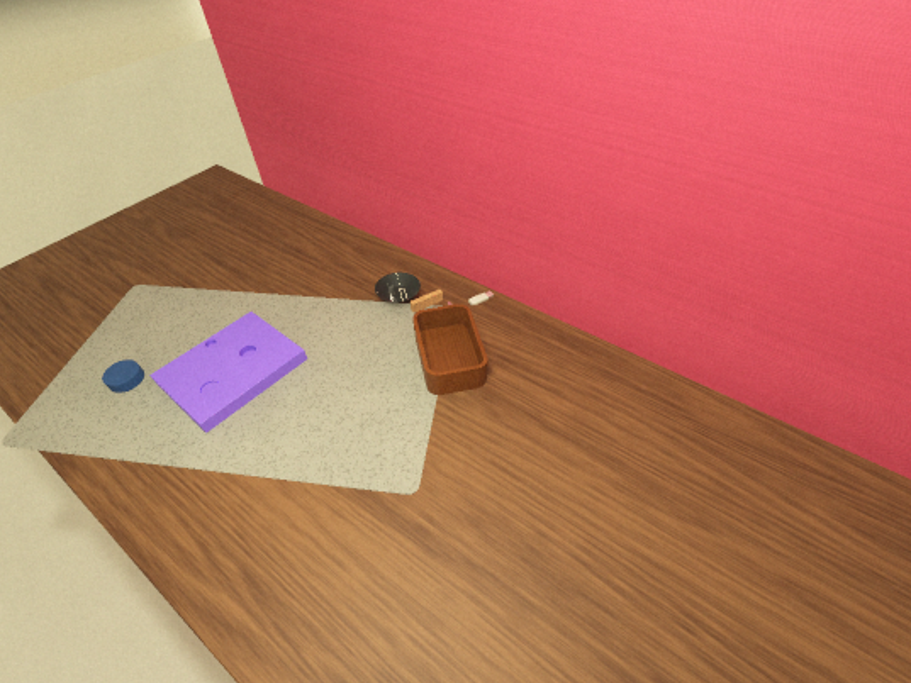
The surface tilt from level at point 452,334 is 1°.
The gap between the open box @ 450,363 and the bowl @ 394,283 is 6.0 cm.
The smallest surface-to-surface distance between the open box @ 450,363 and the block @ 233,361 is 17.5 cm.
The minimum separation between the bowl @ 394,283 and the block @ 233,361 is 16.1 cm.
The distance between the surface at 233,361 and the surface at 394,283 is 30.4 cm.
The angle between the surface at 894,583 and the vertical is 90°.
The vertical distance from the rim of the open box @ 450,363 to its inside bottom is 3.9 cm.
